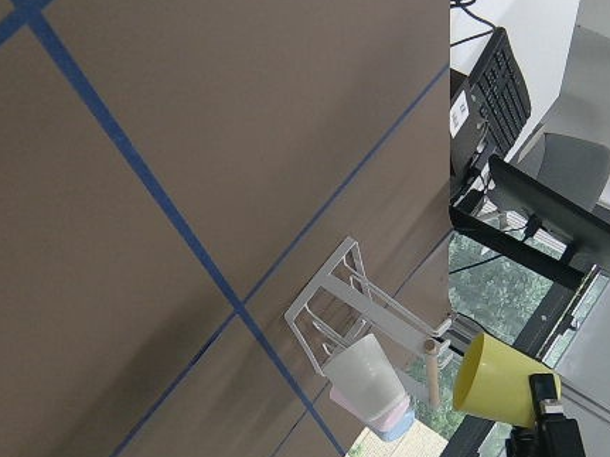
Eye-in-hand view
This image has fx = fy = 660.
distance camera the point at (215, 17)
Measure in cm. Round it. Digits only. 47
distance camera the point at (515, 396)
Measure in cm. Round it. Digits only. 70
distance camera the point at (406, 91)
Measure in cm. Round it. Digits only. 76
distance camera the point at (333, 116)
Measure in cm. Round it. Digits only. 66
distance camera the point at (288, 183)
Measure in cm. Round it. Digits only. 65
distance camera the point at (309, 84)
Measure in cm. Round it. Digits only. 60
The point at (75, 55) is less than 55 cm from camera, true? yes
